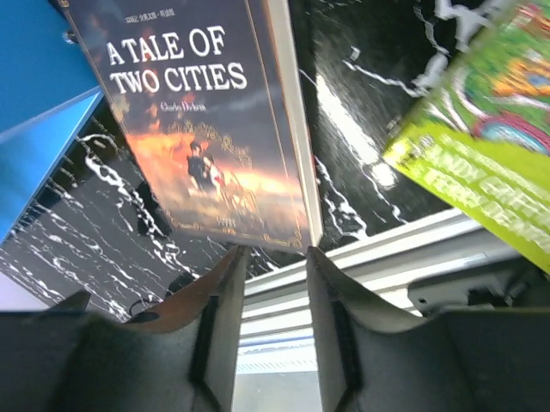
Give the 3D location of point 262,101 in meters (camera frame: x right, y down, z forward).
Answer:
(-0.009, -0.062, 0.193)

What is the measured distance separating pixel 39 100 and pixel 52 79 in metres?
0.020

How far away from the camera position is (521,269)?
0.732 feet

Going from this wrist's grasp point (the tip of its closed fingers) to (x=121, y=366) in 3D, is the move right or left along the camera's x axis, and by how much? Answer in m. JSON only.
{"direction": "left", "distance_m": 0.019}

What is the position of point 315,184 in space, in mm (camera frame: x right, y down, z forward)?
(27, -19, 246)

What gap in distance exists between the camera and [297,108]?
203mm

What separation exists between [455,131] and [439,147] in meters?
0.011

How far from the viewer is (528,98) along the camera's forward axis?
14.8 centimetres

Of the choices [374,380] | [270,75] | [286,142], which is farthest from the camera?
[286,142]

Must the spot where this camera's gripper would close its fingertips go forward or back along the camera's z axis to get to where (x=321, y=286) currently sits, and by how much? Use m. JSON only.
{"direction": "back", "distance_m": 0.044}

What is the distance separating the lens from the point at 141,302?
51.5cm

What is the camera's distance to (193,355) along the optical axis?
6.6cm

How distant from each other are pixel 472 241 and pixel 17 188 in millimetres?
456

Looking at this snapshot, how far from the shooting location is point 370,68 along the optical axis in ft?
0.612

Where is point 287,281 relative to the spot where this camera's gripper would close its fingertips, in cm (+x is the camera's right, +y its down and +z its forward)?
(1.1, 5.5, 19.5)

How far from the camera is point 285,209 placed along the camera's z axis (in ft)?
0.791

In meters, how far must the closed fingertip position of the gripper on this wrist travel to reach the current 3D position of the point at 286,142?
0.081

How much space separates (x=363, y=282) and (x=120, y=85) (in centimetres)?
25.1

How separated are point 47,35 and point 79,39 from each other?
0.021 meters

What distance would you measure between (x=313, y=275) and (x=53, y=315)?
103mm

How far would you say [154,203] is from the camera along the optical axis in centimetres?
34.0

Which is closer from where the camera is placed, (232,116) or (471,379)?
(471,379)

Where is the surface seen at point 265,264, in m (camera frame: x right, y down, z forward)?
(-0.013, 0.055, 0.338)

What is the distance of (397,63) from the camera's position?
0.180m

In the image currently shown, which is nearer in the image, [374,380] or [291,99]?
[374,380]

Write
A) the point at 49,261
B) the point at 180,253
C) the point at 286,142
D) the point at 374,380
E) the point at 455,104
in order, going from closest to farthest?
the point at 374,380
the point at 455,104
the point at 286,142
the point at 180,253
the point at 49,261

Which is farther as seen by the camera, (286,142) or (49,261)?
(49,261)
